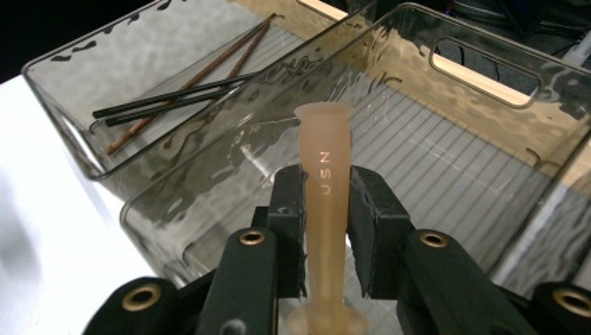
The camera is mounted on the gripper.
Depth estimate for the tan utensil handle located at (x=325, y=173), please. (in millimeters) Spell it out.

ninety-one millimetres

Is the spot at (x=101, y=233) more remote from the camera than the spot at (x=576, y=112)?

yes

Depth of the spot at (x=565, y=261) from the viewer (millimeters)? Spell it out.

one hundred ninety millimetres

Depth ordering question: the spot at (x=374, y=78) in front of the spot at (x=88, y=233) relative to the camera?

no

